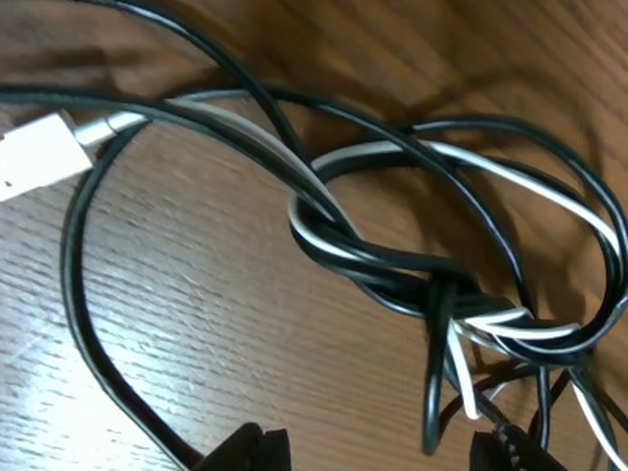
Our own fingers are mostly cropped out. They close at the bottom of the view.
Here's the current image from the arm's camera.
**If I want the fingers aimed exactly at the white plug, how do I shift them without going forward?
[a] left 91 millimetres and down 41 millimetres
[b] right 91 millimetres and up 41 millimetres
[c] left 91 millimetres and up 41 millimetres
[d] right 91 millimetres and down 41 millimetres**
[c]

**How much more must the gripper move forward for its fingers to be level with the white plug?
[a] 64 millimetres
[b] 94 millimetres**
[a]

